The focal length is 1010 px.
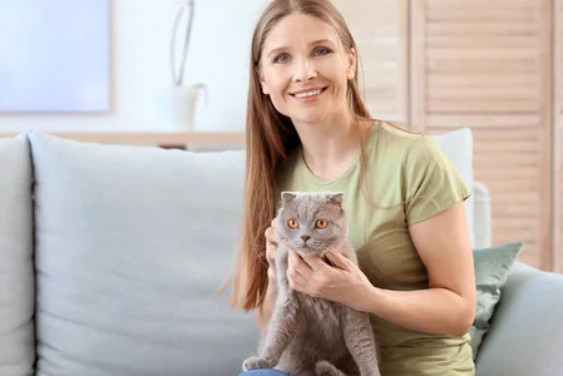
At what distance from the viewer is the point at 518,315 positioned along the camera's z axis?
205cm

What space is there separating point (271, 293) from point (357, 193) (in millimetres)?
234

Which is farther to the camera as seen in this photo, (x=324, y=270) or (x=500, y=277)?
(x=500, y=277)

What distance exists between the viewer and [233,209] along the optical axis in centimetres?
231

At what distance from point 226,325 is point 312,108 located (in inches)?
26.6

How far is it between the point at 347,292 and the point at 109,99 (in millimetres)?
3148

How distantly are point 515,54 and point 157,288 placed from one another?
250cm

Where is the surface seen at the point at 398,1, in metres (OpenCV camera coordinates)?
(0.49, -0.77, 4.21)

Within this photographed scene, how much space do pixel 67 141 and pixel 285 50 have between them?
2.43ft

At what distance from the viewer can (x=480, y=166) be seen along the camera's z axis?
4.25m

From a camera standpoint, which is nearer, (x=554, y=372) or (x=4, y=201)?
(x=554, y=372)

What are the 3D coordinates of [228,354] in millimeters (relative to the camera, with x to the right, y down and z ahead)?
(-115, 364, 2224)

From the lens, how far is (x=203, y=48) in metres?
4.65

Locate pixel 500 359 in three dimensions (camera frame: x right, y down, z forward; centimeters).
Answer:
(43, 34, 200)

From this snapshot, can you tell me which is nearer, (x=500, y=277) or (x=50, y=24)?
(x=500, y=277)

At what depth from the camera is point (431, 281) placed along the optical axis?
1.73 metres

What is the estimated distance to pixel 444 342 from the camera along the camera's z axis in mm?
1757

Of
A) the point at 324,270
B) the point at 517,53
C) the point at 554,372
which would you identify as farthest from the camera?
the point at 517,53

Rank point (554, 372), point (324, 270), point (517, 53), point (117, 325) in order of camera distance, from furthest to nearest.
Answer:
point (517, 53)
point (117, 325)
point (554, 372)
point (324, 270)

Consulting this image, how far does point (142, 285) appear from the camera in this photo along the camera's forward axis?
7.27 ft

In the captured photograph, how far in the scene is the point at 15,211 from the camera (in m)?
2.23

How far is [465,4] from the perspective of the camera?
4.23 metres

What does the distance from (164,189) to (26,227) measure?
31 centimetres
